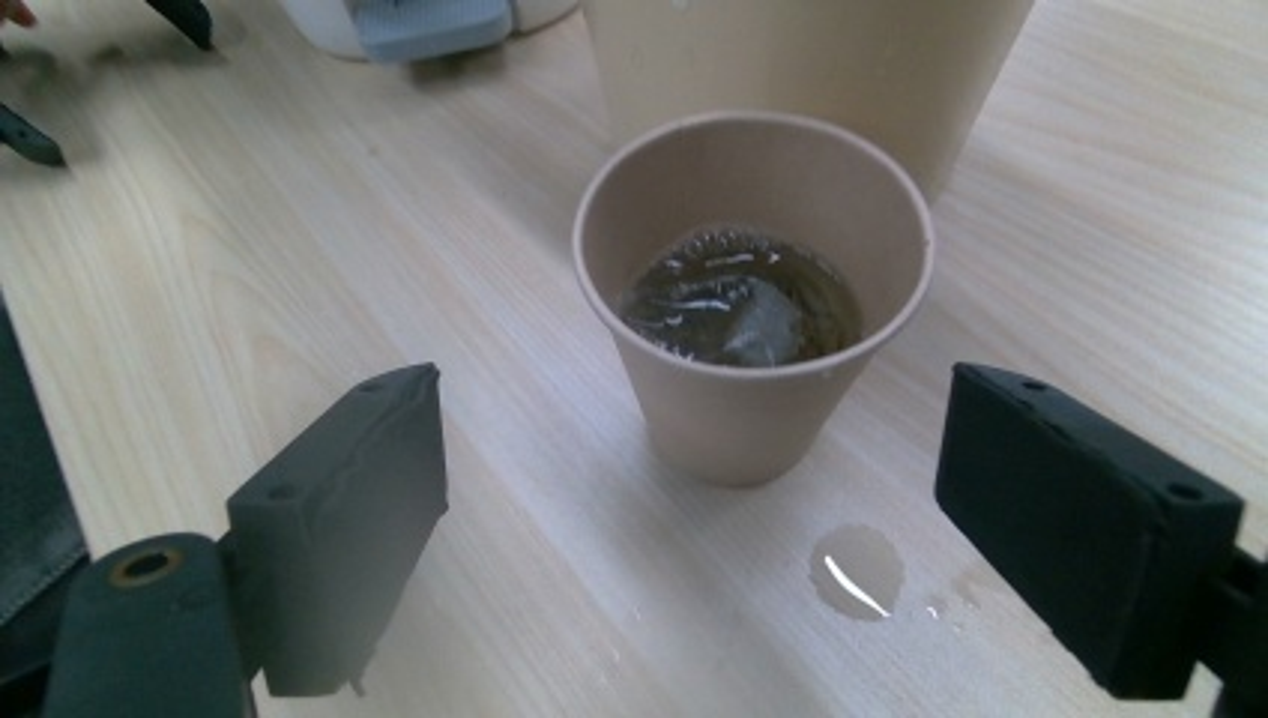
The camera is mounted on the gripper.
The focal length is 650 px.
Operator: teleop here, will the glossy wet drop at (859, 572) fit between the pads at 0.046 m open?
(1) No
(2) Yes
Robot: 2
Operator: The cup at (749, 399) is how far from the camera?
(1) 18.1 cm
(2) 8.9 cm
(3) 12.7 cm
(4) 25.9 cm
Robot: 3
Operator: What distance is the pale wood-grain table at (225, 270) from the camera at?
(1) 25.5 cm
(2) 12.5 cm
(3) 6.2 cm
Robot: 1
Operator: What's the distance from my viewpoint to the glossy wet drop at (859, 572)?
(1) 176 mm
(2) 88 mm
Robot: 1
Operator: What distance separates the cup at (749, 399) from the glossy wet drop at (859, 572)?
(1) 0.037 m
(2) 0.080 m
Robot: 2
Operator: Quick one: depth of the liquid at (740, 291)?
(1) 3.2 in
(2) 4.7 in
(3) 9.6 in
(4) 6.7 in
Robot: 4
